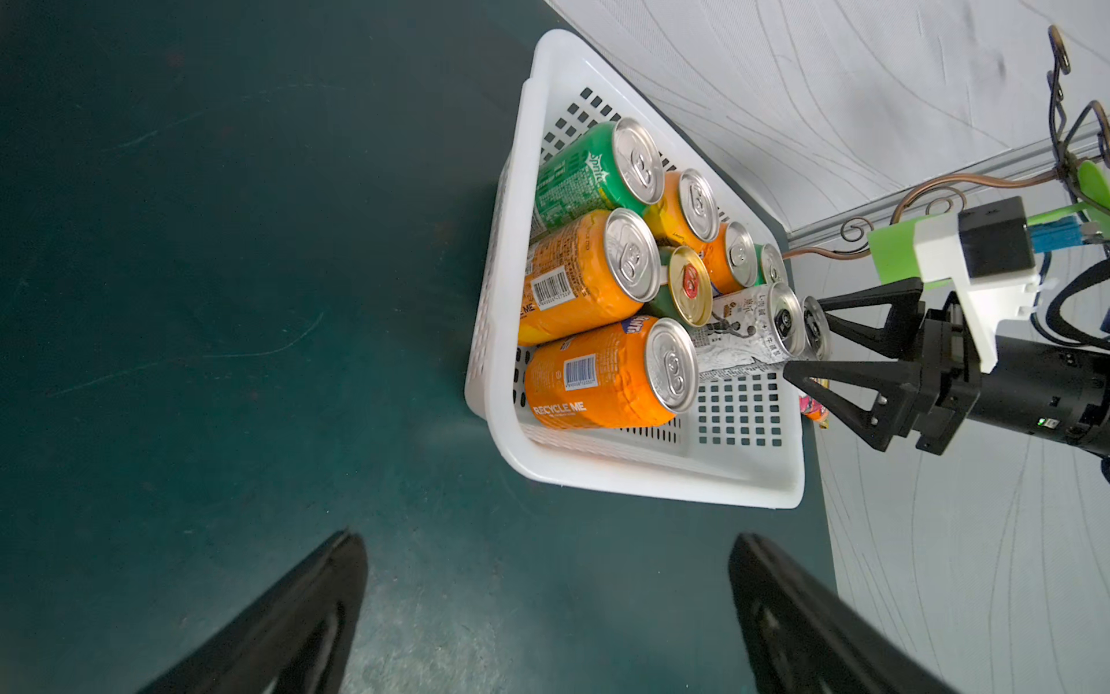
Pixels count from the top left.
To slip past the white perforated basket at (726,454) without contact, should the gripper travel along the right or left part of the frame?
left
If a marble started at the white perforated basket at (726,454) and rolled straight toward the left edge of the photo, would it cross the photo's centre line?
yes
